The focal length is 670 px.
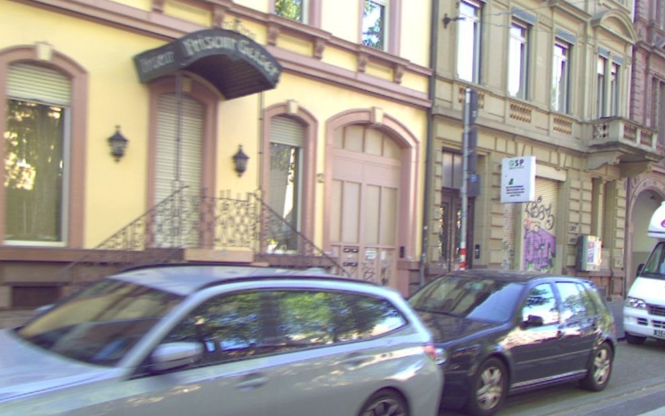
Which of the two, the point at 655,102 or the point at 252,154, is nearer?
the point at 252,154

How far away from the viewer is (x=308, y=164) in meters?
13.4

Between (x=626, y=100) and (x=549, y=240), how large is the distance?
5.88m

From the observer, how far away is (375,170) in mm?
15234

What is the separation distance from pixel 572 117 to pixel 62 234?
15702mm

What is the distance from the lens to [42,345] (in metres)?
3.65

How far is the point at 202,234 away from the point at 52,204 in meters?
2.60

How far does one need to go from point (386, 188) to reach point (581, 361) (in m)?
7.84

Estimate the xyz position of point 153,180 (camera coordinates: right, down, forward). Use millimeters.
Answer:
(-2961, -439, 10870)

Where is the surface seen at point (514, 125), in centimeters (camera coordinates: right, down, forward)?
(460, -200, 1813)

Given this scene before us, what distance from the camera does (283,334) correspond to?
170 inches

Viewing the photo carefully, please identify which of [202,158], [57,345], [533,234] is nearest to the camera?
[57,345]

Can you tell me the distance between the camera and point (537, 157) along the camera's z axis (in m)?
17.4

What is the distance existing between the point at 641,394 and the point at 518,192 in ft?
31.5

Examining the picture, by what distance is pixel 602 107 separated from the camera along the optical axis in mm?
22594

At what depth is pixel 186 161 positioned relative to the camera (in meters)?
11.6

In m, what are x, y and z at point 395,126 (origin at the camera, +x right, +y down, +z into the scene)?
(1.35, -1.72, 15.38)

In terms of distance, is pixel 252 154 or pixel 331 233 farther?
pixel 331 233

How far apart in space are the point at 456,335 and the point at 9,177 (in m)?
7.05

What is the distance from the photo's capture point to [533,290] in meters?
7.60

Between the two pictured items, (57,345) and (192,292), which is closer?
(57,345)

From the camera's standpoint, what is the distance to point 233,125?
12084 mm

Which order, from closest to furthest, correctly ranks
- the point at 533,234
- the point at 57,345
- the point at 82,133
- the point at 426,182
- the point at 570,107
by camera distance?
1. the point at 57,345
2. the point at 82,133
3. the point at 426,182
4. the point at 533,234
5. the point at 570,107
